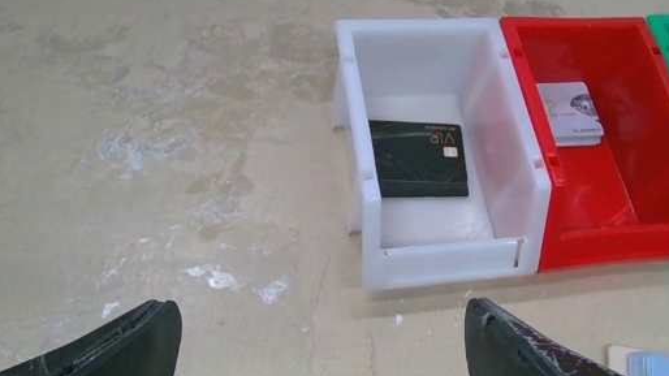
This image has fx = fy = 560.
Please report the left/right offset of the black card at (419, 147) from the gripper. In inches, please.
right: 2.5

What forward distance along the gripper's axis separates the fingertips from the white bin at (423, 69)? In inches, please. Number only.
11.4

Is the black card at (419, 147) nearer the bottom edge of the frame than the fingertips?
no

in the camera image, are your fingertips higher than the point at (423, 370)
yes

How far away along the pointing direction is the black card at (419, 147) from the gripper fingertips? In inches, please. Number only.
9.9

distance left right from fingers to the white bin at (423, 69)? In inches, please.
right: 2.5

